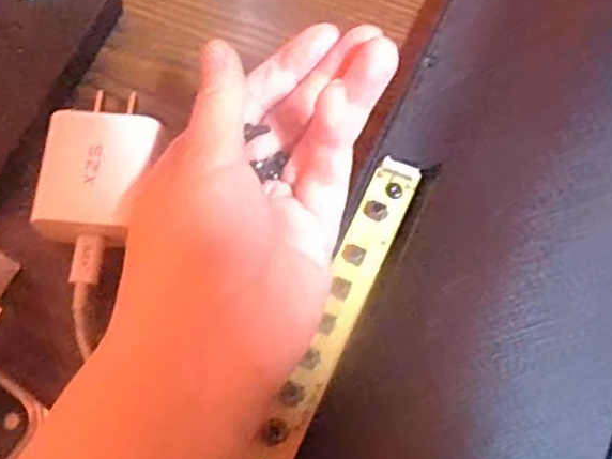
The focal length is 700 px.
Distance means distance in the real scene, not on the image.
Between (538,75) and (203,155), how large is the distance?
130 millimetres

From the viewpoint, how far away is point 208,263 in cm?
19.0

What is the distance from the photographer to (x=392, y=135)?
0.856 ft

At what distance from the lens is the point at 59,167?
9.56 inches

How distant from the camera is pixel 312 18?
0.973 feet

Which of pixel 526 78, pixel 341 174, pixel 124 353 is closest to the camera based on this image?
pixel 124 353

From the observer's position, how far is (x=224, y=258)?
19.1 centimetres

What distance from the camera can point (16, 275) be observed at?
250mm

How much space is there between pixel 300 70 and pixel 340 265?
0.219 feet

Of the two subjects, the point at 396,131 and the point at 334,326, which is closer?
the point at 334,326

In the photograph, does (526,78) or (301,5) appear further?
(301,5)

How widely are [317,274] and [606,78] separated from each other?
0.123 meters

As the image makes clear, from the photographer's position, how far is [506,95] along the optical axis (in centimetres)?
25.6

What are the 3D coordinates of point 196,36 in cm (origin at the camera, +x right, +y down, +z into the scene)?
(-4.6, -8.0, 29.3)

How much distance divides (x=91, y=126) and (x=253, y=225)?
87mm

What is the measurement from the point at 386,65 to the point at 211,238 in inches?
2.92

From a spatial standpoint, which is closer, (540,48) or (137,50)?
(540,48)

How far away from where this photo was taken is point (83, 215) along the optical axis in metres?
0.236

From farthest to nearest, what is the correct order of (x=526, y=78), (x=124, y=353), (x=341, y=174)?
(x=526, y=78) → (x=341, y=174) → (x=124, y=353)

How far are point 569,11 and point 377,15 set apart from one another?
0.248ft

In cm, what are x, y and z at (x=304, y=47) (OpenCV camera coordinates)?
(-0.1, -5.9, 22.8)

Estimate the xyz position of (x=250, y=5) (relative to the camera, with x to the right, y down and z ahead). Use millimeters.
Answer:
(-24, -95, 299)

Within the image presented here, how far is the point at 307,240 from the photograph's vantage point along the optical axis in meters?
0.222
